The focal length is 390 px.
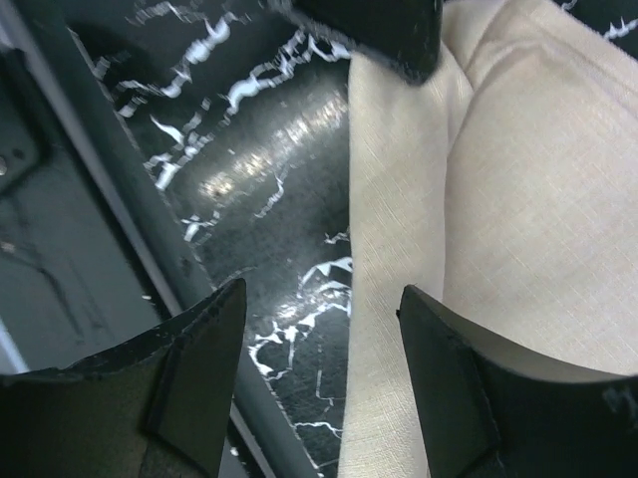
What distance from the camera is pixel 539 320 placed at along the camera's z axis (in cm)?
18.9

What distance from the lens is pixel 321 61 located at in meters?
0.196

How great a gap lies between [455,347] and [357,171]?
114 mm

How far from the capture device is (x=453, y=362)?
8.6 centimetres

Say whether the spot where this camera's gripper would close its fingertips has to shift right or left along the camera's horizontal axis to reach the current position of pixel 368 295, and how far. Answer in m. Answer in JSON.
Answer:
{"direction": "right", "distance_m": 0.024}

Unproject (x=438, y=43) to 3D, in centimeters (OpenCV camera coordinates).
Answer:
(4.5, -7.8, 15.1)

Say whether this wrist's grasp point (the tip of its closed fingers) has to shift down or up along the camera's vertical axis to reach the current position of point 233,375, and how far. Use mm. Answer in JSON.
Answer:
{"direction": "down", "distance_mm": 25}

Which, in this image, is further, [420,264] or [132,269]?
[132,269]

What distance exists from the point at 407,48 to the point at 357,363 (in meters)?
0.145

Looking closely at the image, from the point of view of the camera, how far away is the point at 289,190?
211 millimetres

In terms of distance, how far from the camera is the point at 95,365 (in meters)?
0.073

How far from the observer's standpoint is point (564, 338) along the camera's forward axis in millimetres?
188

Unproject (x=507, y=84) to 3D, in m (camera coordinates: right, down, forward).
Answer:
(0.085, -0.073, 0.177)

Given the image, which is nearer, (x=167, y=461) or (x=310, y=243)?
(x=167, y=461)

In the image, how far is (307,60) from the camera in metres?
0.198

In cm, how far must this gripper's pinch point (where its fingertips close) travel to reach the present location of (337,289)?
6.4

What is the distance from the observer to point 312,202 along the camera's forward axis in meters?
0.209

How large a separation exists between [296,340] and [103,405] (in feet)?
0.563

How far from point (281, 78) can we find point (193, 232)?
0.100 metres

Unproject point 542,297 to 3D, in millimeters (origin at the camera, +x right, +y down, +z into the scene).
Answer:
(106, 26, 187)

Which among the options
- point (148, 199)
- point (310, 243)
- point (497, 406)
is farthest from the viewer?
point (148, 199)

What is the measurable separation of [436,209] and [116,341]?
0.705 ft

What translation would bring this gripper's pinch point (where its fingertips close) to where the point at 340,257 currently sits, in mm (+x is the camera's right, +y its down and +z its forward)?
(11, -12, 60)

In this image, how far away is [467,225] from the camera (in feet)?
0.627

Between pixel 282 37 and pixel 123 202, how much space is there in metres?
0.137

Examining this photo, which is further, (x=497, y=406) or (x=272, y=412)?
(x=272, y=412)

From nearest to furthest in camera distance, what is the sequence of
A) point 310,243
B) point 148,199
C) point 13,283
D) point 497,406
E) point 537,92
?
1. point 497,406
2. point 537,92
3. point 310,243
4. point 148,199
5. point 13,283
